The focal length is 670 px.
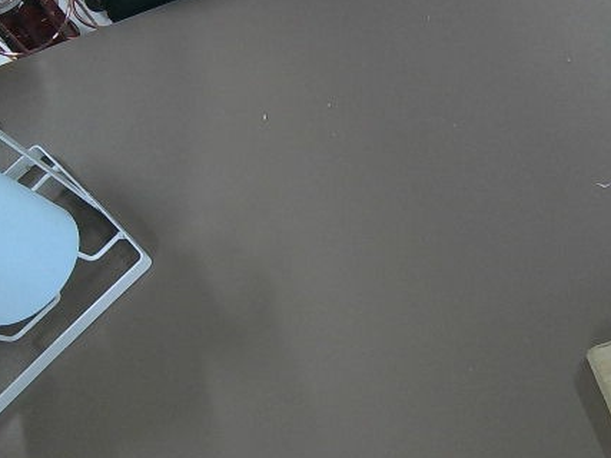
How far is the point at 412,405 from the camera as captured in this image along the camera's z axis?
38.8 cm

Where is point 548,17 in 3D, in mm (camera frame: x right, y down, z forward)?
(170, -148, 458)

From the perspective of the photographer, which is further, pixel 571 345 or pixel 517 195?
pixel 517 195

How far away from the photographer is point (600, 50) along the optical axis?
0.441 meters

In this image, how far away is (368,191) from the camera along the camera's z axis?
0.441 metres

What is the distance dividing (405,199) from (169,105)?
0.191 m

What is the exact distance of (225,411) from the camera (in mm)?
410

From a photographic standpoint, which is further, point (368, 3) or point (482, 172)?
point (368, 3)

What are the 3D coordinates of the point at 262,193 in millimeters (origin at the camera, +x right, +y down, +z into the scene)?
(-29, -24, 456)

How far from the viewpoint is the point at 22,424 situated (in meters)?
0.434

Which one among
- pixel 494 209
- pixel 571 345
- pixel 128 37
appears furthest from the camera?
pixel 128 37

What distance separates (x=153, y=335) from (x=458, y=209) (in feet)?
0.699

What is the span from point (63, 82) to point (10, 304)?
23.0cm

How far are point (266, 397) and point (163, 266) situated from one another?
11.4 centimetres

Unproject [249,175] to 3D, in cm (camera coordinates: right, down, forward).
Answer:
(-3.8, -3.7, 46.3)

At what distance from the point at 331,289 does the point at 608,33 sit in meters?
0.258

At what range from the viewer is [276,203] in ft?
1.481

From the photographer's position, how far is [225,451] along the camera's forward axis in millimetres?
402

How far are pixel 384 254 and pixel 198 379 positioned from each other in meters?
0.141

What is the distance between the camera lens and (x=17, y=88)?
0.530m

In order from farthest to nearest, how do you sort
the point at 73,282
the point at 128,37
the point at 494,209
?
the point at 128,37 > the point at 73,282 > the point at 494,209

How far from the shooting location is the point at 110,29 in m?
0.531

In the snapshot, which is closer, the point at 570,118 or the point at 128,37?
the point at 570,118
